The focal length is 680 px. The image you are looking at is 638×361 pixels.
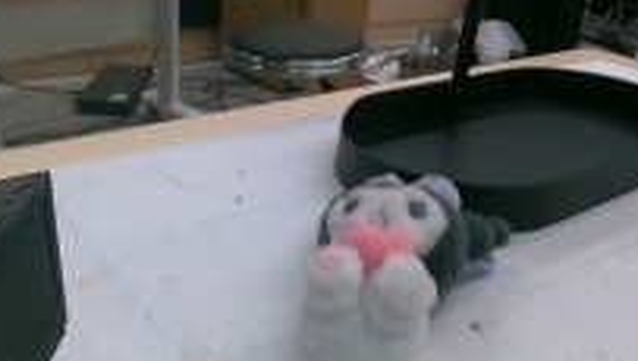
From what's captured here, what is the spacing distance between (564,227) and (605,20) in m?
3.528

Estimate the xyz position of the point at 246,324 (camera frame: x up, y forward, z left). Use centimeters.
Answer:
(-6.2, 29.2, 3.1)

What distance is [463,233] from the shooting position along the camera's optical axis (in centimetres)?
29.5

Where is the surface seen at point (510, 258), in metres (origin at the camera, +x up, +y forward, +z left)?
(-0.041, 0.357, -0.099)

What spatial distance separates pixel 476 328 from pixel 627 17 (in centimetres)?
372.7

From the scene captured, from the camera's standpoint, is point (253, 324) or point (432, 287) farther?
point (253, 324)

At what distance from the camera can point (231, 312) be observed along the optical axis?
0.978ft

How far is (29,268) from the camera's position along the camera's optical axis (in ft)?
0.290

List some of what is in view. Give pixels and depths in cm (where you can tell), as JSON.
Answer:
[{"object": "tray", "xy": [573, 171]}, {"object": "plush toy", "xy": [388, 271], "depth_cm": 24.1}]

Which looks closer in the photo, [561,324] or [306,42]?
[561,324]

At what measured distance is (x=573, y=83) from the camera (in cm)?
58.1

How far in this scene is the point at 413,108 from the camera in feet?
1.659

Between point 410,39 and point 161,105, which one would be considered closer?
point 161,105

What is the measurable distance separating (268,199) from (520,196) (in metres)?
0.140

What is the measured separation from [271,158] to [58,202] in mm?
139

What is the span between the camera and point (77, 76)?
2.432 meters

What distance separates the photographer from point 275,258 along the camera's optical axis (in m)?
0.339

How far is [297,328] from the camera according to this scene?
29.1 centimetres
